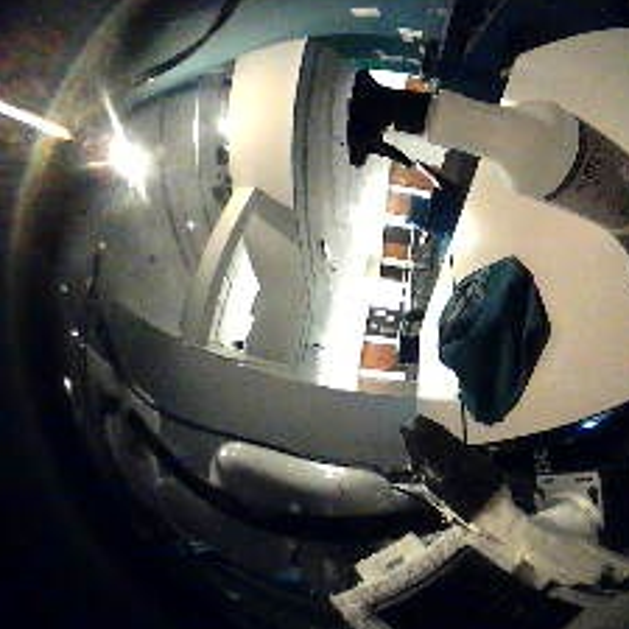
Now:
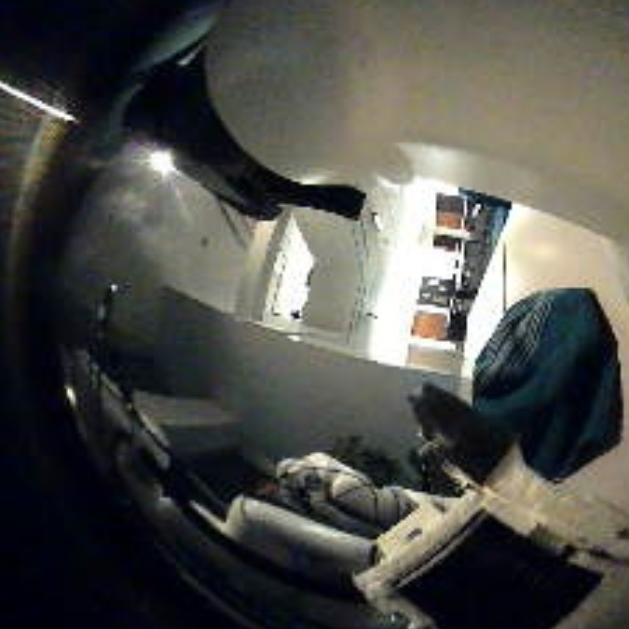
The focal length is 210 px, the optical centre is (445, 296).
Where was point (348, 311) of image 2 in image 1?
[294, 341]
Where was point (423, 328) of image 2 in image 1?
[371, 359]
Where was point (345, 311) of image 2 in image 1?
[291, 341]
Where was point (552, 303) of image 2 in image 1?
[488, 269]
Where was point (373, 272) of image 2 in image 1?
[320, 301]
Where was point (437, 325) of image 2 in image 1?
[385, 356]
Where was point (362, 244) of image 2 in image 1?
[309, 272]
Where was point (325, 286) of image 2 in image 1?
[271, 314]
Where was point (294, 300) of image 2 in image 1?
[239, 329]
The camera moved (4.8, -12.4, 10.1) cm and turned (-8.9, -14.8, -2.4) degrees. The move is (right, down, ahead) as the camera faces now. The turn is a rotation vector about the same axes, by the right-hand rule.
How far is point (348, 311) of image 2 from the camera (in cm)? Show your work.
Match in image 1: (294, 341)
Lens distortion: too large to triangulate
Estimated depth ≈ 329.3 cm
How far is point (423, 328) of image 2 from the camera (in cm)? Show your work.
Match in image 1: (371, 359)
Lens distortion: small
Without the rotation = (371, 359) rotated by (8.9, 14.8, 2.4) degrees = (428, 320)
Shift in y = 320 − 328 = -8 px, too small to triangulate
Estimated depth ≈ 504.2 cm
